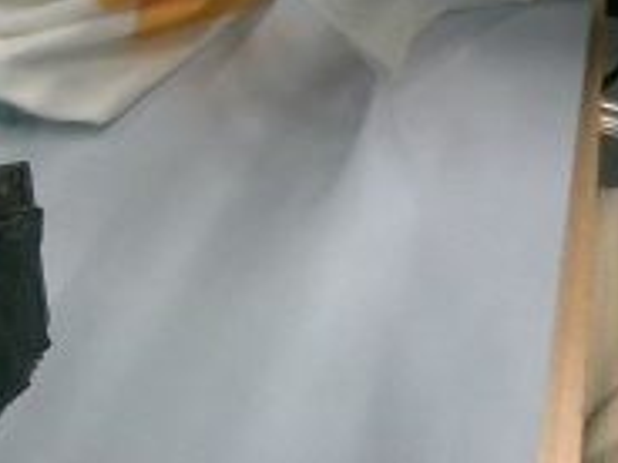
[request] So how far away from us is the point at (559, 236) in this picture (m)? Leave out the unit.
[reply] 0.282
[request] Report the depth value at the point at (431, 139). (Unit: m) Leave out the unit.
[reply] 0.313
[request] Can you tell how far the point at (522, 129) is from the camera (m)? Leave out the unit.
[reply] 0.320
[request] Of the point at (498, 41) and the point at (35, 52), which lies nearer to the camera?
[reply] point at (35, 52)
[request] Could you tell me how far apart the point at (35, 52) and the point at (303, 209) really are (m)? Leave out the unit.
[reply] 0.121
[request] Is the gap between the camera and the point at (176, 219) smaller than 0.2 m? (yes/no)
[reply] No.
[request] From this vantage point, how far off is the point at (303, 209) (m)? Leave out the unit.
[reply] 0.285
